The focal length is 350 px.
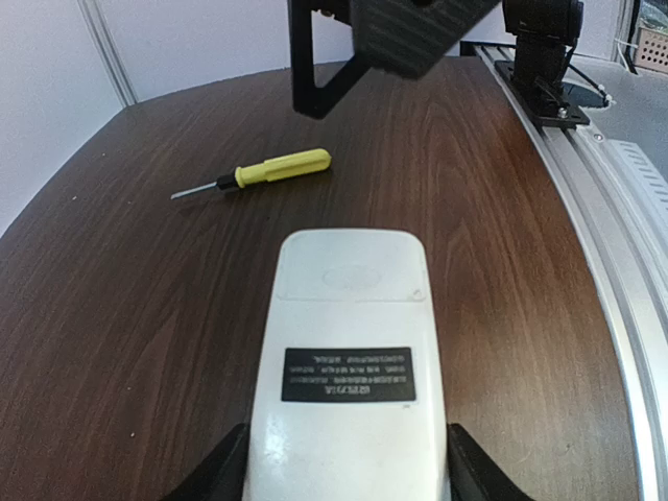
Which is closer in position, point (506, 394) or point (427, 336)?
point (427, 336)

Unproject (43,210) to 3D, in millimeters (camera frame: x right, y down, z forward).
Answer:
(-429, -72, 374)

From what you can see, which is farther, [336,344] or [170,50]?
[170,50]

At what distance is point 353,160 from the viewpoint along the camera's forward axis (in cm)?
30.0

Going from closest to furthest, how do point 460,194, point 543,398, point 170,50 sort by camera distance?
1. point 543,398
2. point 460,194
3. point 170,50

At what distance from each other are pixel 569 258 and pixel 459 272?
7.7 centimetres

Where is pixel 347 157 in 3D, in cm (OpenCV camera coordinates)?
(0.4, -9.3, 30.5)

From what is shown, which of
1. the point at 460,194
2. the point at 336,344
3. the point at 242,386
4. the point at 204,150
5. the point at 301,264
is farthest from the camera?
the point at 204,150

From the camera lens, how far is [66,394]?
0.180m

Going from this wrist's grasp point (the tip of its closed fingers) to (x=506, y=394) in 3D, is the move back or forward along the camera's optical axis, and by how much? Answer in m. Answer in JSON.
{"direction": "forward", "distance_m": 0.057}

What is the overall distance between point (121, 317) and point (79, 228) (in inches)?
7.08

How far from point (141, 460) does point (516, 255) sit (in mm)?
253

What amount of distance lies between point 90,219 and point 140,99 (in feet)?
1.680

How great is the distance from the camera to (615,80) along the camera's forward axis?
380 millimetres

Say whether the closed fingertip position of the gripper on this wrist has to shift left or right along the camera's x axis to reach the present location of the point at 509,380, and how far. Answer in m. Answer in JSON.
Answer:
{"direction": "right", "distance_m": 0.082}

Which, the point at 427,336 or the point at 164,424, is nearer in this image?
the point at 427,336

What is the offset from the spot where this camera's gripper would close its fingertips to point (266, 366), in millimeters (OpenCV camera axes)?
(-23, -23, 3)

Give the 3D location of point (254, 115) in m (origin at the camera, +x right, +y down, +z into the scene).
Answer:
(-0.112, -0.183, 0.408)

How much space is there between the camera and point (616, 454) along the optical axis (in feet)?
0.380

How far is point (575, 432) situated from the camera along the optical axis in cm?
12.9

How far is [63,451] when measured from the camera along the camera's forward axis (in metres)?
0.152

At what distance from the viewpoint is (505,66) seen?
15.86 inches

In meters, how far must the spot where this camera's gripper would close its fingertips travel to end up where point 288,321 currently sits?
0.041

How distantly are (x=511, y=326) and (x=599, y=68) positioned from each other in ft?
1.779

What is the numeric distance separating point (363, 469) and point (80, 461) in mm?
192

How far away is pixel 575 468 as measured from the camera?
118mm

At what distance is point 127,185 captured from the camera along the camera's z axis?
351 mm
